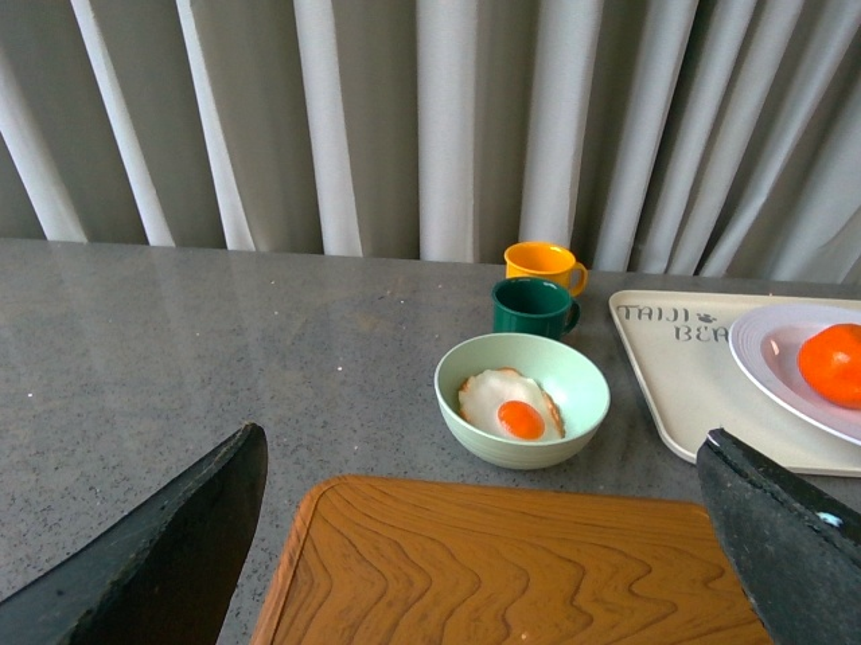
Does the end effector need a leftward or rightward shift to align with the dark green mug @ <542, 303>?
Right.

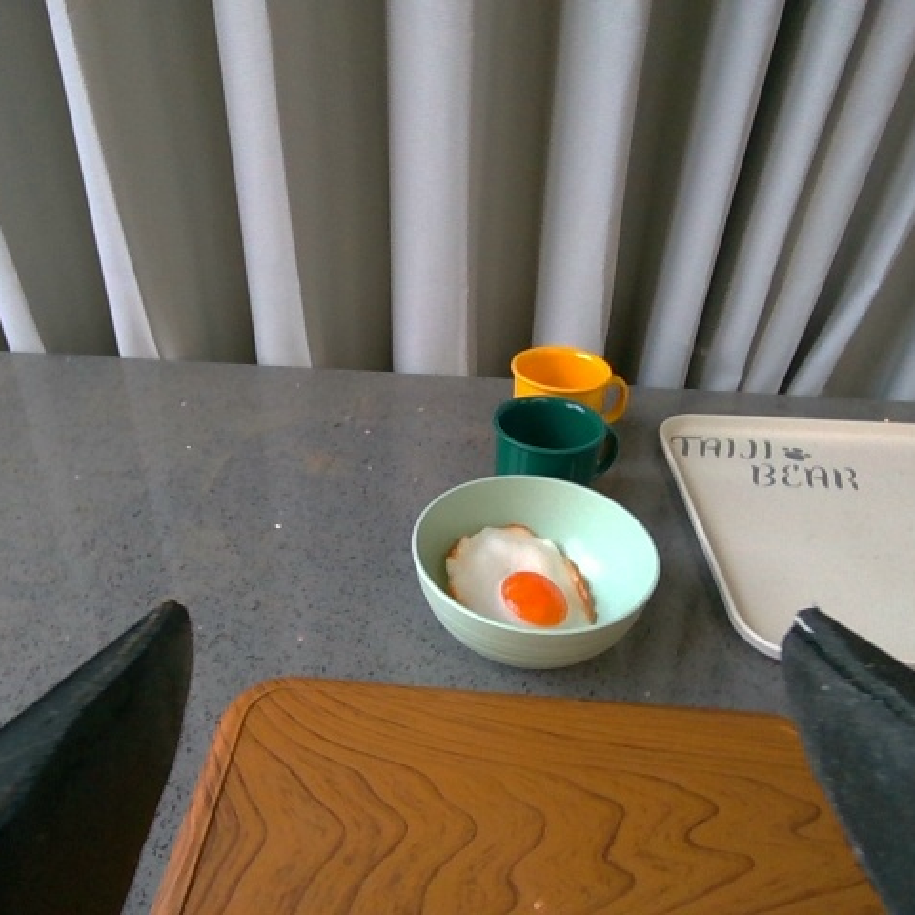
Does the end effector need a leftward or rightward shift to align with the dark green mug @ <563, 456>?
Right.

